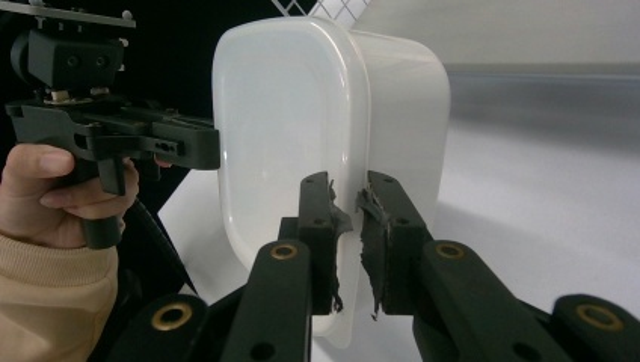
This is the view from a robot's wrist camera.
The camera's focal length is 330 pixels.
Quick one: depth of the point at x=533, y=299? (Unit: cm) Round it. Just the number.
16
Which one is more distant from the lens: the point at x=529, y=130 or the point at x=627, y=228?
point at x=529, y=130
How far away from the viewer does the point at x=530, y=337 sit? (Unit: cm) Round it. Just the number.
5
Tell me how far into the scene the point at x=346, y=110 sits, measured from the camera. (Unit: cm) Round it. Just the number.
10
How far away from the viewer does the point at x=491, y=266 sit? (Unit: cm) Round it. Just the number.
18
